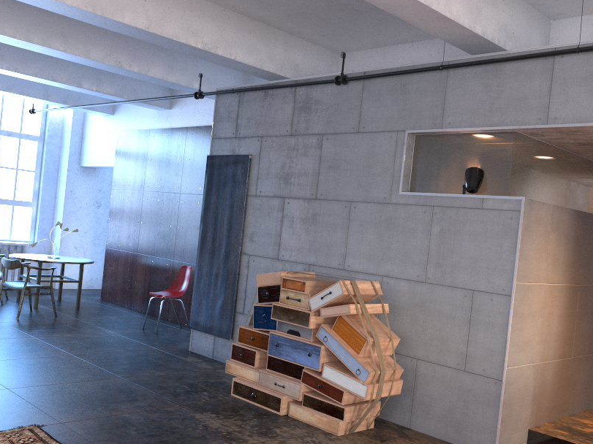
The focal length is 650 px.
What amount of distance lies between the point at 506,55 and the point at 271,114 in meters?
2.97

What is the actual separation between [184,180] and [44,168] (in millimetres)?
4270

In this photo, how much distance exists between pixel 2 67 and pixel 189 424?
630cm

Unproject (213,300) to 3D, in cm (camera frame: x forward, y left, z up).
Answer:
(797, 102, -96)

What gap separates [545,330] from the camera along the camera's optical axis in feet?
18.4

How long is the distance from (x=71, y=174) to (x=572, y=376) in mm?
10443

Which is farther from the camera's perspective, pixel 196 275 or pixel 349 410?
pixel 196 275

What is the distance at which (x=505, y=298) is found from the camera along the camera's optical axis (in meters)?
5.19

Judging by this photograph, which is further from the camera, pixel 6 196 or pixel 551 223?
pixel 6 196

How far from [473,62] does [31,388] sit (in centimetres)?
489

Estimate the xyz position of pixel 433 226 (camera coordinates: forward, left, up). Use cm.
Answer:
(577, -124, -4)

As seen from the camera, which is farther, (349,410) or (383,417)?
(383,417)

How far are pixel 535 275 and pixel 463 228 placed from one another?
730 millimetres

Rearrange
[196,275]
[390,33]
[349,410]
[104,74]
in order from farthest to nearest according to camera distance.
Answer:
[104,74] > [196,275] > [390,33] > [349,410]

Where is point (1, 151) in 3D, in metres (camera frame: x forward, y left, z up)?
(12.85, 5.65, 1.35)

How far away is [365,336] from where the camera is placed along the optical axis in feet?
17.7

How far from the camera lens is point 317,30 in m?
7.42

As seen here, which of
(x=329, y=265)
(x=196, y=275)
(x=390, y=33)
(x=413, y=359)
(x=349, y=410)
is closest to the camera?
(x=349, y=410)

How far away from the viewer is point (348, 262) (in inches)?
255

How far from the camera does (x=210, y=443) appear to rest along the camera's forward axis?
16.2ft

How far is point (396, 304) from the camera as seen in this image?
6.00m

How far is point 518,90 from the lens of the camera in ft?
17.3

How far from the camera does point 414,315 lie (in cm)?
584
